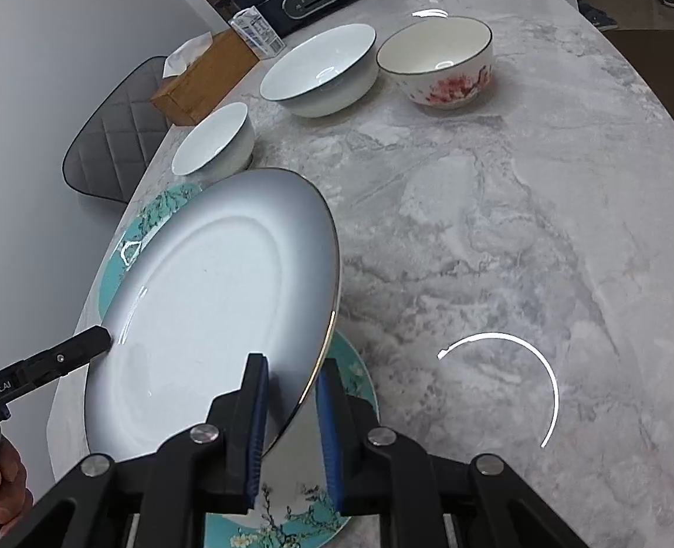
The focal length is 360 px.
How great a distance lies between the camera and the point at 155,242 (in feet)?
0.752

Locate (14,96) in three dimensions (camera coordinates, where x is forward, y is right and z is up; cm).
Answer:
(63.7, -92.9, 54.4)

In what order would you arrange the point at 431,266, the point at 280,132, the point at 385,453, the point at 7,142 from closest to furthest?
the point at 385,453
the point at 431,266
the point at 280,132
the point at 7,142

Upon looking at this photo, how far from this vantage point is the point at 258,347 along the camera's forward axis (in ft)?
0.491

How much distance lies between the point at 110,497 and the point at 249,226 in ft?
0.492

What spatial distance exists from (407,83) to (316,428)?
28.4 centimetres

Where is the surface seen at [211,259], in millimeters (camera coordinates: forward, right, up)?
(194, -70, 8)

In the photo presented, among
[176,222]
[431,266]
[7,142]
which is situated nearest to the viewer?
[176,222]

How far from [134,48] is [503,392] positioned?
5.239 ft

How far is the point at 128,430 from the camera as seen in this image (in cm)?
16.5

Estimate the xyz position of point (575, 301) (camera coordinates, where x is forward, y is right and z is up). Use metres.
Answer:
(0.186, 0.148, -0.016)

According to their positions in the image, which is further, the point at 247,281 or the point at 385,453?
the point at 247,281

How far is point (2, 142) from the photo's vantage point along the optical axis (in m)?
0.621

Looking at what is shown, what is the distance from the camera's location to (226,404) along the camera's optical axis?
9.3cm

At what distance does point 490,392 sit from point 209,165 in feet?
1.123

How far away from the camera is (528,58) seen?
297 mm

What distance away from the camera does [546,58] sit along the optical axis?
286mm

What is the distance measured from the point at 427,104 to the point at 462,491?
316 mm

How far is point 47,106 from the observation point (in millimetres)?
750

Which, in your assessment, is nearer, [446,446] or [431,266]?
[446,446]

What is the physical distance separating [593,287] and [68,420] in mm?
596

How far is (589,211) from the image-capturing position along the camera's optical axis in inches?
8.05

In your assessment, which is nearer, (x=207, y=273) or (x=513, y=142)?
(x=207, y=273)
